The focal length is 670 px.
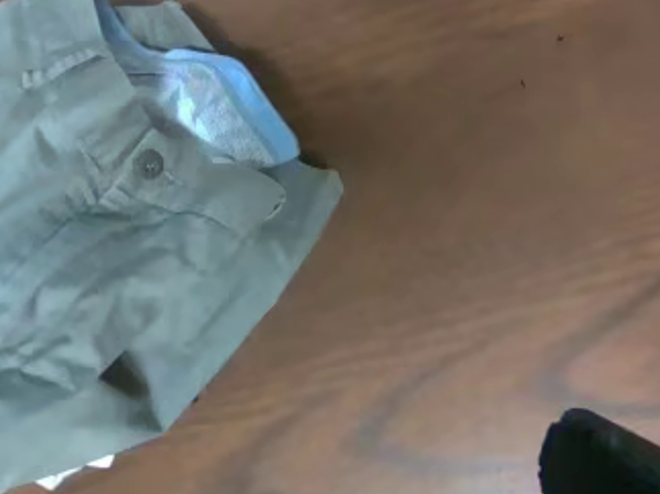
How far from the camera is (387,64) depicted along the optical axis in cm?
47.6

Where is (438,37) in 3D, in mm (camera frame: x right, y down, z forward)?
(75, -147, 474)

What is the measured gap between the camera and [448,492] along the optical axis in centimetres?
41.5

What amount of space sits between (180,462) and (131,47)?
10.64 inches

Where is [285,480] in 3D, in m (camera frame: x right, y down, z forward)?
(-0.030, 0.148, 0.430)

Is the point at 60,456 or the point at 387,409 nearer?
the point at 60,456

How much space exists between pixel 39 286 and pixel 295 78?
0.874 feet

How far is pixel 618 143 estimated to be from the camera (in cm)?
44.1

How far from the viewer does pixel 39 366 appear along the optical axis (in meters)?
0.28

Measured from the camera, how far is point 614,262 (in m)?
0.43

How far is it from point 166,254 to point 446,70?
25.0 cm

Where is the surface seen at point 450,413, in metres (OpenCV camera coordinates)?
(0.071, 0.101, 0.423)

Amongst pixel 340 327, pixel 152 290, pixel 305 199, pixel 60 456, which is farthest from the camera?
pixel 340 327

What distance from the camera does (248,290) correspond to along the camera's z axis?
1.200 feet

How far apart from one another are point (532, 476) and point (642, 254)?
0.15 m

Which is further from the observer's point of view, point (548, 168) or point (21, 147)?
point (548, 168)

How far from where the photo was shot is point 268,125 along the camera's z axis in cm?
38.2

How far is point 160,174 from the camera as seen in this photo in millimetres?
342

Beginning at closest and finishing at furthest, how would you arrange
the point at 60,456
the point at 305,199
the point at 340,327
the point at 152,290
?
the point at 60,456 → the point at 152,290 → the point at 305,199 → the point at 340,327

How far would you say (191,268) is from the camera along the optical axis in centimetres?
33.2

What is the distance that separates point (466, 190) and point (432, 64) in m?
0.09

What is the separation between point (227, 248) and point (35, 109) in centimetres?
12.0

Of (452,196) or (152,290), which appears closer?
(152,290)
